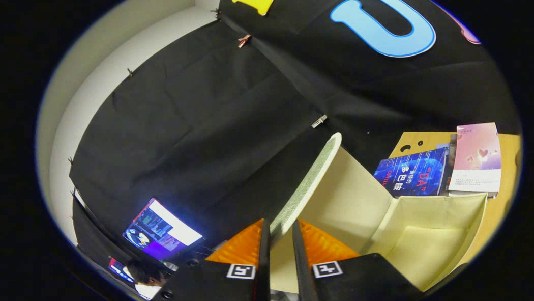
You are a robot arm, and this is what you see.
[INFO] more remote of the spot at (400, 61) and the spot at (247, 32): The spot at (247, 32)
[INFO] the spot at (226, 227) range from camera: 85 cm
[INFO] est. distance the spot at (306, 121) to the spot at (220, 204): 72 cm
